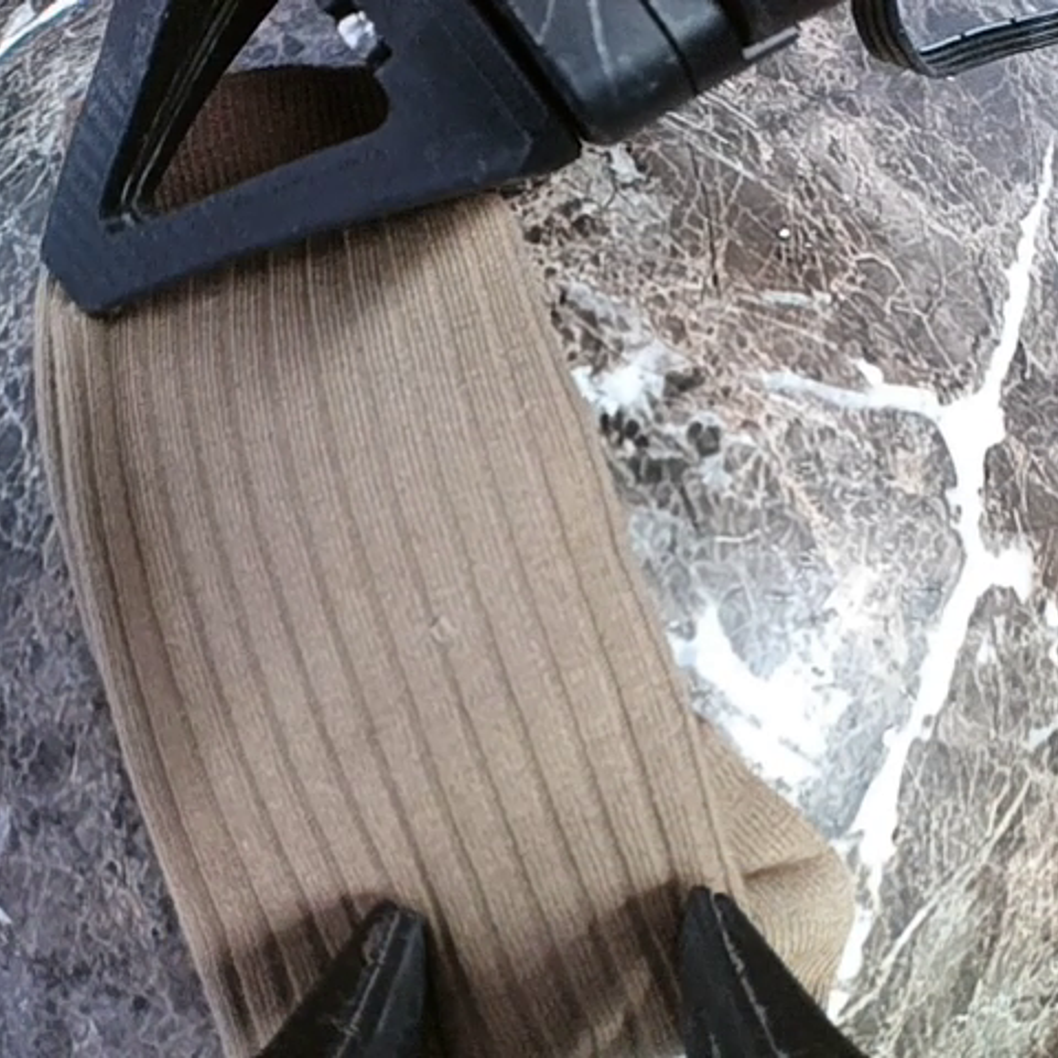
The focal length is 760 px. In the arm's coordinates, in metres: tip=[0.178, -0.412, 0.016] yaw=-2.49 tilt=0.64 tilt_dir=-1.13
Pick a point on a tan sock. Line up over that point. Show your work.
Tan sock: pixel (375, 638)
Spot straight below the gripper: (550, 922)
Error right in the image ≈ -0.024 m
Error up in the image ≈ 0.041 m
Image right, in the arm's axes = (cos(yaw), sin(yaw)) = (cos(-2.49), sin(-2.49)) = (-0.795, -0.606)
Image up, in the arm's axes = (-sin(yaw), cos(yaw)) = (0.606, -0.795)
Move = error right × image right + error up × image up = -0.024 × (-0.795, -0.606) + 0.041 × (0.606, -0.795) = (0.044, -0.018) m
Target = tip + move = (0.178, -0.412) + (0.044, -0.018) = (0.222, -0.430) m
Length of the move = √(0.044² + (-0.018)²) = 0.048 m
Already lined up (within 0.02 m)? 0.048 ≥ 0.02, so no
